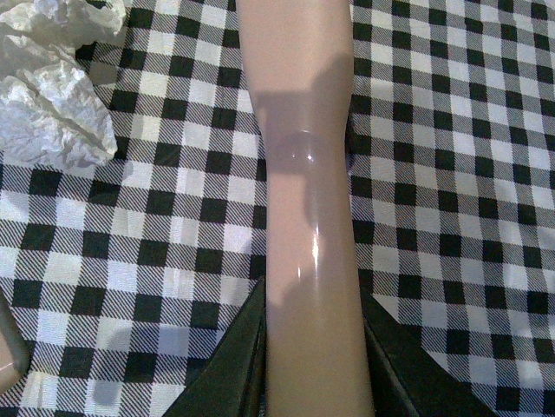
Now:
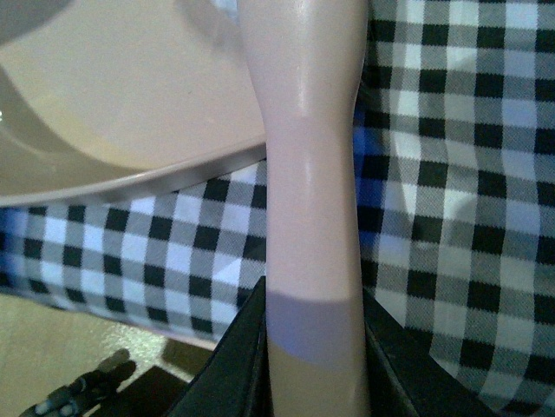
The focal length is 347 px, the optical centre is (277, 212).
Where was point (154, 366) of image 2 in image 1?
out of view
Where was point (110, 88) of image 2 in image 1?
out of view
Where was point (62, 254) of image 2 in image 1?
out of view
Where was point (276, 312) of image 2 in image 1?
moved
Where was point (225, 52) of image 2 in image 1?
out of view
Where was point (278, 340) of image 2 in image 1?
moved
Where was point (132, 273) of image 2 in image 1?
out of view
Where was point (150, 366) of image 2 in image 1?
out of view
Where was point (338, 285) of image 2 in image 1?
moved
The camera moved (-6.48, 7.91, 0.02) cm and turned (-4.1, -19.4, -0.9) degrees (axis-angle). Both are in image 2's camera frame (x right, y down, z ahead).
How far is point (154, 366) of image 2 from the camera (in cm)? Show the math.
Match in image 1: out of view, so can't triangulate
Depth ≈ 63.5 cm
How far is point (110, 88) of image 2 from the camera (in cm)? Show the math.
Match in image 1: out of view, so can't triangulate
Depth ≈ 15.7 cm
